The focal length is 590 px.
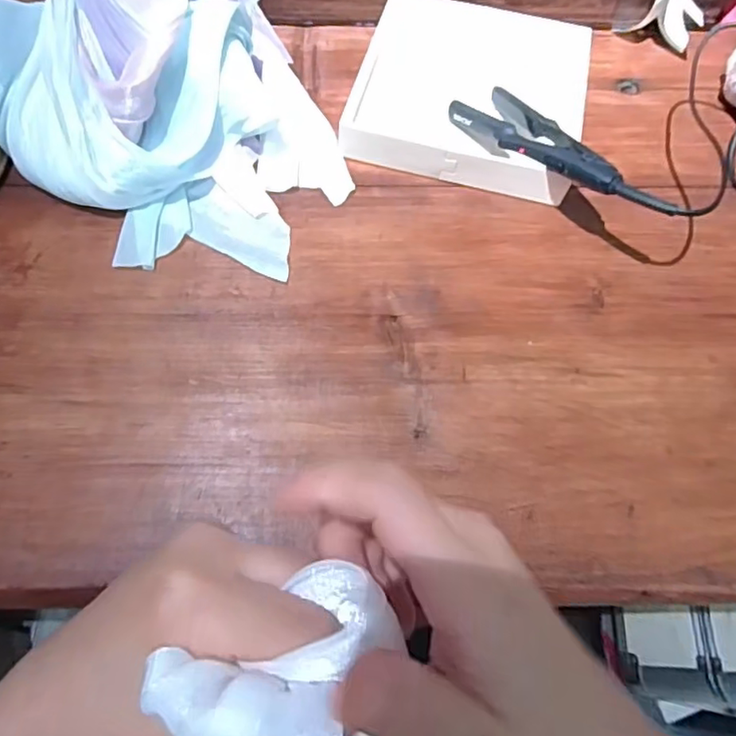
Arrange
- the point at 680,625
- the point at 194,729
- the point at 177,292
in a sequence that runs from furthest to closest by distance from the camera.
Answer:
the point at 680,625 > the point at 177,292 > the point at 194,729

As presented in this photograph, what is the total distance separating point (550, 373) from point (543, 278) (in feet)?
0.27

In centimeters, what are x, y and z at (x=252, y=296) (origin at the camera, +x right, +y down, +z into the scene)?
(-9.4, -6.1, 46.0)

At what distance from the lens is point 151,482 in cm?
39.8

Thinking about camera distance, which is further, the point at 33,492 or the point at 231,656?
the point at 33,492

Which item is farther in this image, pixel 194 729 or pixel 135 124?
pixel 135 124

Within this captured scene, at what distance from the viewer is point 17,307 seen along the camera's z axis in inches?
17.28

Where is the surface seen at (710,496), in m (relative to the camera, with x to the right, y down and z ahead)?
(0.222, 0.078, 0.432)

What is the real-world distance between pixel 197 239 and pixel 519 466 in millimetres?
302

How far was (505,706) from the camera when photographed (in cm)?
19.0

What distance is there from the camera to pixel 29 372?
0.42 m

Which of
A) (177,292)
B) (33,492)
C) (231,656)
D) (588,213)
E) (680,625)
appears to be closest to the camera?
(231,656)

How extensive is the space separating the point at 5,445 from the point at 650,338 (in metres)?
0.48

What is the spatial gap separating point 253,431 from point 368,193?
236mm

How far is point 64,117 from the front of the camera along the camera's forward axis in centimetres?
44.2

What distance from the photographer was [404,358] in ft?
1.48

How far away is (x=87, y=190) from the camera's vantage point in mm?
453

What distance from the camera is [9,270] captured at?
0.45 metres

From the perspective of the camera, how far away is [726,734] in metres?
0.80

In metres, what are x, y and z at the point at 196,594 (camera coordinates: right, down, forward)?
(-0.055, 0.068, 0.191)

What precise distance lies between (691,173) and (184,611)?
0.56 m

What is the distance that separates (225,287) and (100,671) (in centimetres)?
30.8

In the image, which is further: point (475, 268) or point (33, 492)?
point (475, 268)
